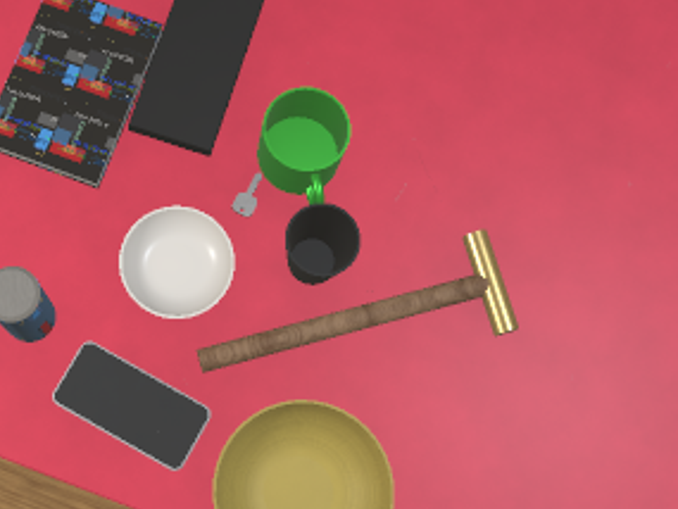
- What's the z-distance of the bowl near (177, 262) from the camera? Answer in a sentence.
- The z-distance from the camera to the bowl near (177, 262) is 115.2 centimeters.
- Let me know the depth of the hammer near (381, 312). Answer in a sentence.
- The camera is separated from the hammer near (381, 312) by 114.7 centimeters.
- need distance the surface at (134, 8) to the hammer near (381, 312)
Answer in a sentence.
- The actual distance between the surface at (134, 8) and the hammer near (381, 312) is close to 43.5 centimeters.
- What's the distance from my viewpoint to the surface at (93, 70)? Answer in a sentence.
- The surface at (93, 70) lies at roughly 116.9 centimeters from the camera.
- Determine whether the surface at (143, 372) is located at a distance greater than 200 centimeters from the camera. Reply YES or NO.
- NO
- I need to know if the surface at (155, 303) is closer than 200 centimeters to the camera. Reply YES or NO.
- YES
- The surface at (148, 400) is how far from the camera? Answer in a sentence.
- The surface at (148, 400) sits 111.1 centimeters from the camera.
